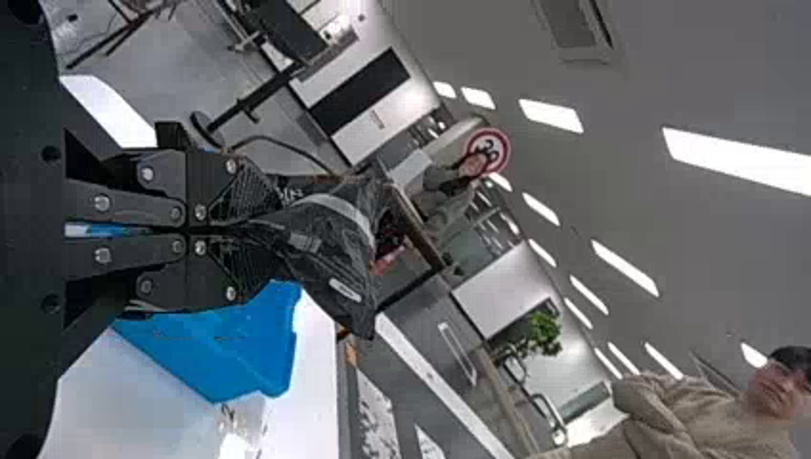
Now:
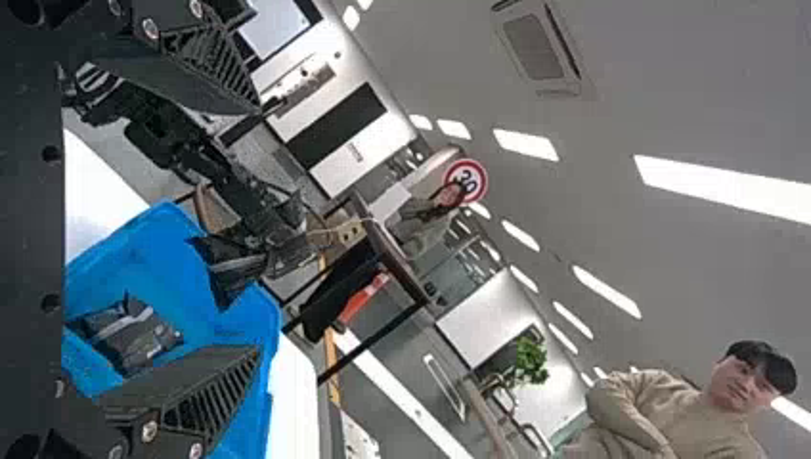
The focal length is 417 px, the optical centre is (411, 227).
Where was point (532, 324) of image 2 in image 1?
[548, 297]
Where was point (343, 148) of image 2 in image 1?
[365, 114]
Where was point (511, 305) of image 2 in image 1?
[528, 278]
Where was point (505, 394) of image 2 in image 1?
[517, 364]
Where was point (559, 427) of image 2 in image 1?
[569, 399]
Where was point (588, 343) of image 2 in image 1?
[603, 318]
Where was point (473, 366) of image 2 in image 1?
[487, 336]
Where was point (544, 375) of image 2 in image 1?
[556, 348]
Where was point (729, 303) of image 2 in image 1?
[751, 283]
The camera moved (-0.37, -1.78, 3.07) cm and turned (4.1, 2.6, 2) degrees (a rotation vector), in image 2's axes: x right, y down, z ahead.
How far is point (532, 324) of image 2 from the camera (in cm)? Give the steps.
Same point in image 1: (548, 297)
Lens distortion: small
With the camera's turn undone = (548, 297) rotated by (-4.1, -2.6, -2) degrees = (532, 322)
Shift in y = 322 − 324 = -2 px, too small to triangulate
Depth ≈ 715.7 cm
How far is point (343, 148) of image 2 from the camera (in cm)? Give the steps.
Same point in image 1: (365, 114)
Lens distortion: small
With the camera's turn undone = (365, 114) rotated by (-4.1, -2.6, -2) degrees = (343, 147)
Shift in y = 147 − 148 = -1 px, too small to triangulate
Depth ≈ 681.1 cm
